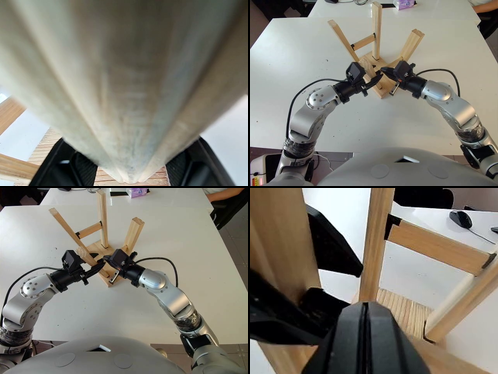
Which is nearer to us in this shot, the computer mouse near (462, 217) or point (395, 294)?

point (395, 294)

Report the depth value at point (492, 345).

32 cm

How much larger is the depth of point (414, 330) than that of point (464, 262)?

8 cm

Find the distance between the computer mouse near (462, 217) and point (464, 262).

65 cm

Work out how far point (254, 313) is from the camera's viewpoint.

8 cm

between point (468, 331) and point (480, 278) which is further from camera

point (468, 331)

